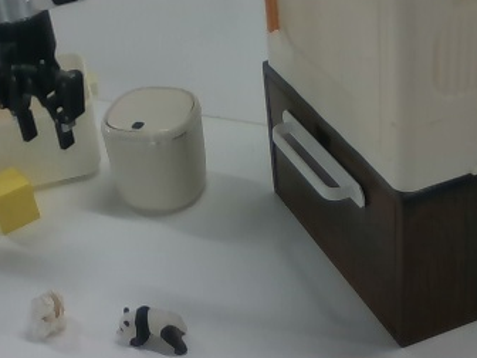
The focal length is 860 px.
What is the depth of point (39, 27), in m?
0.972
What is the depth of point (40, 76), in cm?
100.4
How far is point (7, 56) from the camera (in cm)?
97.7
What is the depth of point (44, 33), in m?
0.980
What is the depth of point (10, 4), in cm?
93.8
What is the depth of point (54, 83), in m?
1.021
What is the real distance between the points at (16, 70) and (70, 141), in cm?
10.6
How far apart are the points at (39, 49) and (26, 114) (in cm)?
12.2
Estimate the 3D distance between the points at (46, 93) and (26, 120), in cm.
7.4
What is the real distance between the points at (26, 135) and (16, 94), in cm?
6.6
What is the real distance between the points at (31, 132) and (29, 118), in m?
0.020
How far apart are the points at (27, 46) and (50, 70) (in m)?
0.041
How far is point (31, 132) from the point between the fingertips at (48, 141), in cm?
2.9
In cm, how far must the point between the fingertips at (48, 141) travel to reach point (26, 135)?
3.1
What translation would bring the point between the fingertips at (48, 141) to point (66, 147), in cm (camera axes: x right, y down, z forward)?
2.5, 0.8, -2.5
